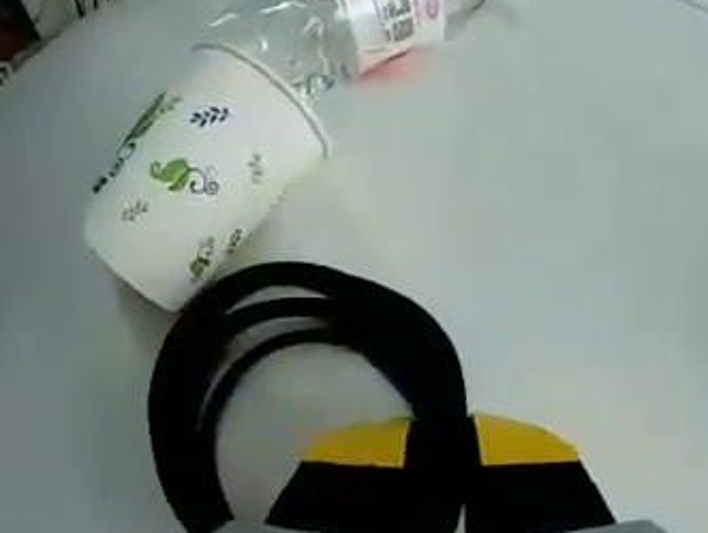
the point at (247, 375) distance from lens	15.1 cm
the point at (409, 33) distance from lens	19.5 cm
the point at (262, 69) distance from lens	14.0 cm
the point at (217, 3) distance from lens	31.7 cm
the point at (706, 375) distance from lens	11.1 cm
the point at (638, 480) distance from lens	10.4 cm
